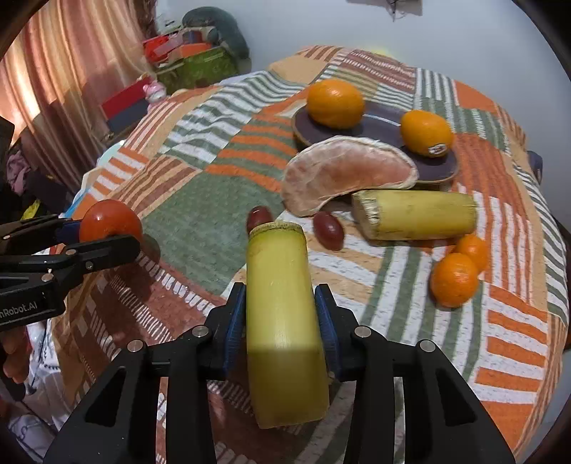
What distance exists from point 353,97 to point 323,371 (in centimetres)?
23.9

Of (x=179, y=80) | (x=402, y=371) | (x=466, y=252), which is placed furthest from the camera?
(x=179, y=80)

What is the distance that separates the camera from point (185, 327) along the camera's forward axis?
122mm

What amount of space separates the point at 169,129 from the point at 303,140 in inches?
8.45

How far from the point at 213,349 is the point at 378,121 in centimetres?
29.4

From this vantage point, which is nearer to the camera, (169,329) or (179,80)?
(169,329)

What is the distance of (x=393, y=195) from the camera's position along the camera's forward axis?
0.133m

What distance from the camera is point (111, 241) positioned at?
10.3 centimetres

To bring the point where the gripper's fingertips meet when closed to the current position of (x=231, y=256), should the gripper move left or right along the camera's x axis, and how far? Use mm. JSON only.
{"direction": "left", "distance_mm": 34}

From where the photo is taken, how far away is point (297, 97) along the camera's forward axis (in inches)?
12.03

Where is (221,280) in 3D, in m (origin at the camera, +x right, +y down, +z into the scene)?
(-0.038, 0.029, 0.142)

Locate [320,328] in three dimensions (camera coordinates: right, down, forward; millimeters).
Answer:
(19, 42, 94)

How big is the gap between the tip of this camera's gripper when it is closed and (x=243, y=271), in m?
0.032

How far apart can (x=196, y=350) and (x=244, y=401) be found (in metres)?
0.057

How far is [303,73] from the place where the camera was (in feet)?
1.207

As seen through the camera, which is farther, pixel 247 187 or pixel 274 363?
pixel 247 187

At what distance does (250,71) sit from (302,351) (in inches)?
69.29

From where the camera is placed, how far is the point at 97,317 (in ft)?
0.404

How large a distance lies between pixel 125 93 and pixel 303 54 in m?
0.801

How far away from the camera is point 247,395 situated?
0.096 meters

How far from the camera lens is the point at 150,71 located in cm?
105.0

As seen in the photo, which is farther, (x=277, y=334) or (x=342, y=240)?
(x=342, y=240)

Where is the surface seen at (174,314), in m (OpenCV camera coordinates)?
(-0.069, 0.051, 0.128)

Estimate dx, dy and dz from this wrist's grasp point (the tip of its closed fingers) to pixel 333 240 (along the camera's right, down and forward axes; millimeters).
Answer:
(35, -34, 16)

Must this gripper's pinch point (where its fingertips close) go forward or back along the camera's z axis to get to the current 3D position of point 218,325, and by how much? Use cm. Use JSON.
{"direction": "back", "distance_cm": 4.7}

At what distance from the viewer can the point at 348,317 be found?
3.42 inches

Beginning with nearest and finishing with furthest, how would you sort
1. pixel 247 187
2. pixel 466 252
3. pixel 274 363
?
pixel 274 363 → pixel 466 252 → pixel 247 187
